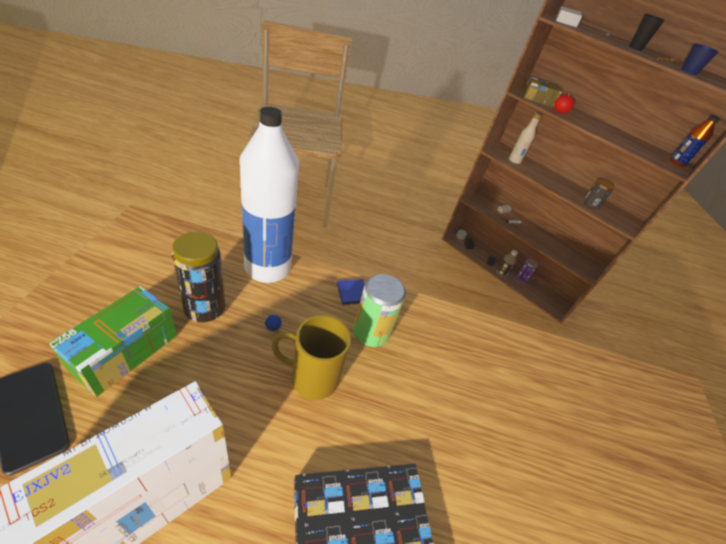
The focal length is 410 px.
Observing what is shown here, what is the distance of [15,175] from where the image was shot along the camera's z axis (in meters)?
2.101

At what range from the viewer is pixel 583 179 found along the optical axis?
6.150 ft

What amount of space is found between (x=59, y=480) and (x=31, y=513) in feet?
0.087

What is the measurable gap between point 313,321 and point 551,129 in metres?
1.753

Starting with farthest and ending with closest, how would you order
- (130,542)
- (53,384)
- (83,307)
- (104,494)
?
(83,307)
(53,384)
(130,542)
(104,494)

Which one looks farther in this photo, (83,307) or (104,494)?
(83,307)

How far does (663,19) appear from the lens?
1.404 m

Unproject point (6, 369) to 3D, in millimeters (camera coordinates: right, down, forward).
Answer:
(-497, 136, 567)

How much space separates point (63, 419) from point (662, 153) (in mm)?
2008

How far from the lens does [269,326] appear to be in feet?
2.202

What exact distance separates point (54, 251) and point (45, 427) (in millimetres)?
1648

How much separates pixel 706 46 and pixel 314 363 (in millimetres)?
1686

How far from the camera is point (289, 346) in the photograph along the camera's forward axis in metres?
0.674

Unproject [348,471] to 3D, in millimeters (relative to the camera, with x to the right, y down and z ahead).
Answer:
(-19, 259, 528)

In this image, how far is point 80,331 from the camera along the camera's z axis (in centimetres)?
54.6

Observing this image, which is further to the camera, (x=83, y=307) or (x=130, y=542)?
(x=83, y=307)

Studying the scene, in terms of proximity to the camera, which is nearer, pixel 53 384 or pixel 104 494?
pixel 104 494

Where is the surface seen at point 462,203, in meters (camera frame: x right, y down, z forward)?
(0.545, -0.376, 2.231)

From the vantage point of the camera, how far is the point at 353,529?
48.4 centimetres

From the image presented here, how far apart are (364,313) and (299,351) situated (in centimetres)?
14.1

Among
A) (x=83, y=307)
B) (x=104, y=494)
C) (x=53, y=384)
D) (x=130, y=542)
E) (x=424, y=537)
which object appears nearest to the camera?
(x=104, y=494)

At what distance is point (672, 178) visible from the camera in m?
1.646

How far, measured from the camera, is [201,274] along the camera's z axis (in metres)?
0.589
